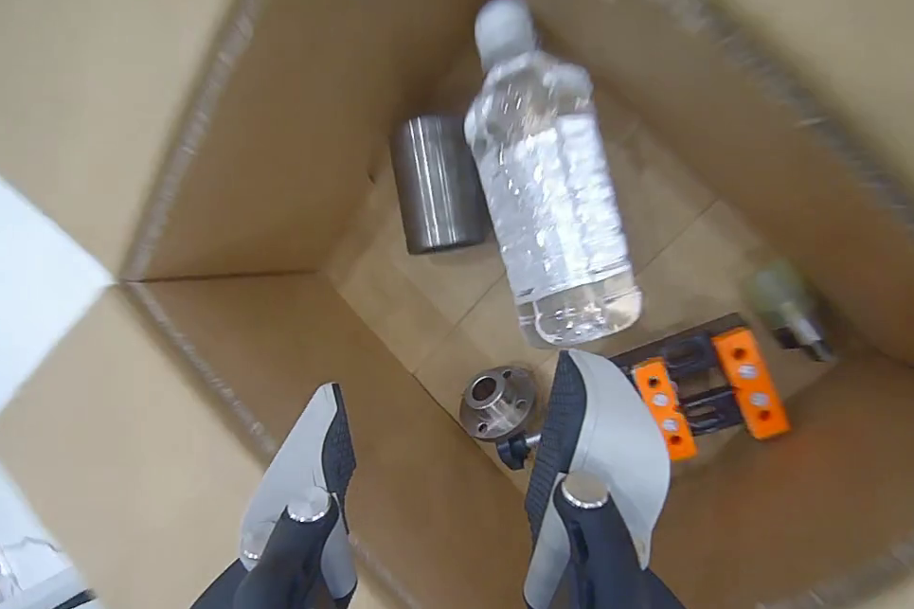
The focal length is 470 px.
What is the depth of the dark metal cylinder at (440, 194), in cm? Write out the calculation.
Physical span ≈ 7.7 cm
Edges: (425, 115), (451, 250)
Span in pixels = √((451 − 425)² + (250 − 115)²) = 137 px
Distance from the camera = focal length × physical span / span in pixels = 470 × 7.7 / 137 = 26.4 cm
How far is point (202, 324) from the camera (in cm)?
24.9
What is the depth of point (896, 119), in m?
0.105
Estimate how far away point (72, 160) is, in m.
0.210
